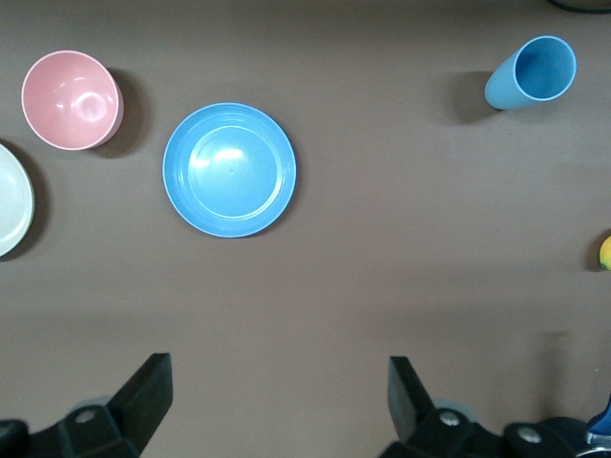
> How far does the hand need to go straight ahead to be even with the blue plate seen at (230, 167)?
about 41.6 centimeters
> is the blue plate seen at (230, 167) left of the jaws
yep
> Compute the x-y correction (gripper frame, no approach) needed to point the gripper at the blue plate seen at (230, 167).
left by 10.3 centimeters, up by 10.9 centimeters
